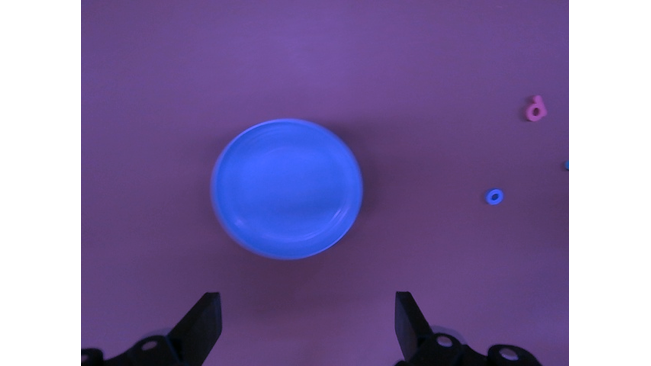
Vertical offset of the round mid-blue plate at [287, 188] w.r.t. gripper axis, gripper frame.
0.037 m up
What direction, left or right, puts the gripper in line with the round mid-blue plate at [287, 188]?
left
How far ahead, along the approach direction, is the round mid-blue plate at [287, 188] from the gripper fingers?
0.253 m
